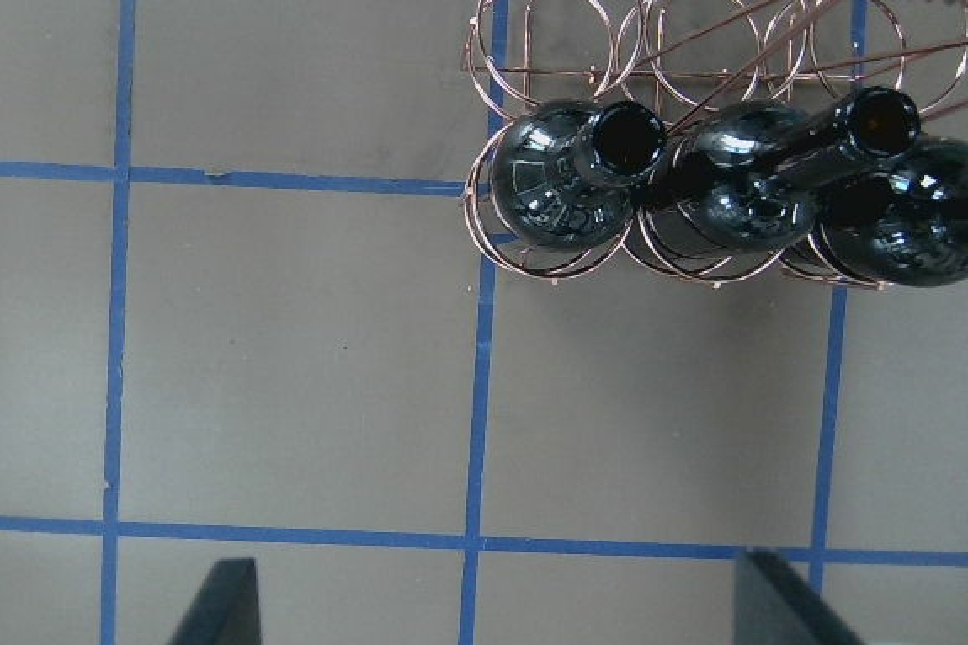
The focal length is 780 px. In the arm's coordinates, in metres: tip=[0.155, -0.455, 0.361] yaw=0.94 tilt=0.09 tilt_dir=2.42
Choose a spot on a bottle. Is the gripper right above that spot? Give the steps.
Bottle: at (554, 206)
Going straight down, the gripper lands at: (449, 367)
Gap right in the image: about 0.043 m
Gap up in the image: about 0.091 m
Image right, in the arm's axes = (cos(yaw), sin(yaw)) = (cos(0.94), sin(0.94)) = (0.590, 0.808)
Image up, in the arm's axes = (-sin(yaw), cos(yaw)) = (-0.808, 0.590)
Move = gap right * image right + gap up * image up = 0.043 * (0.590, 0.808) + 0.091 * (-0.808, 0.590) = (-0.048, 0.088) m
Target = tip + move = (0.155, -0.455) + (-0.048, 0.088) = (0.107, -0.367) m
Length of the move = sqrt((-0.048)^2 + 0.088^2) = 0.100 m
Lined up (within 0.02 m)? 0.100 >= 0.02, so no
